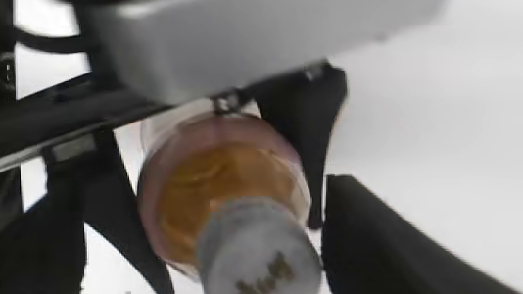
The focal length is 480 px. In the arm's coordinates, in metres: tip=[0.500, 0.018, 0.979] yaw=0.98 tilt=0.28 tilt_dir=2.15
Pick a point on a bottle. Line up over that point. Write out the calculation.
Bottle: at (210, 182)
Going straight down, the gripper lands at: (207, 216)
Gap right in the image ≈ 0.003 m
Gap up in the image ≈ 0.002 m
Image right, in the arm's axes = (cos(yaw), sin(yaw)) = (cos(0.98), sin(0.98)) = (0.557, 0.830)
Image up, in the arm's axes = (-sin(yaw), cos(yaw)) = (-0.830, 0.557)
Move = gap right × image right + gap up × image up = 0.003 × (0.557, 0.830) + 0.002 × (-0.830, 0.557) = (0.000, 0.004) m
Target = tip + move = (0.500, 0.018) + (0.000, 0.004) = (0.500, 0.022) m
Distance to move = √(0.000² + 0.004²) = 0.004 m
Lined up already (within 0.02 m)? 0.004 < 0.02, so yes
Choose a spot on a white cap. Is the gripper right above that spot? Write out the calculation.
White cap: at (259, 275)
Going straight down, the gripper lands at: (207, 216)
Gap right in the image ≈ 0.009 m
Gap up in the image ≈ -0.008 m
Image right, in the arm's axes = (cos(yaw), sin(yaw)) = (cos(0.98), sin(0.98)) = (0.557, 0.830)
Image up, in the arm's axes = (-sin(yaw), cos(yaw)) = (-0.830, 0.557)
Move = gap right × image right + gap up × image up = 0.009 × (0.557, 0.830) + (-0.008) × (-0.830, 0.557) = (0.012, 0.003) m
Target = tip + move = (0.500, 0.018) + (0.012, 0.003) = (0.512, 0.021) m
Distance to move = √(0.012² + 0.003²) = 0.012 m
Lined up (within 0.02 m)? 0.012 < 0.02, so yes
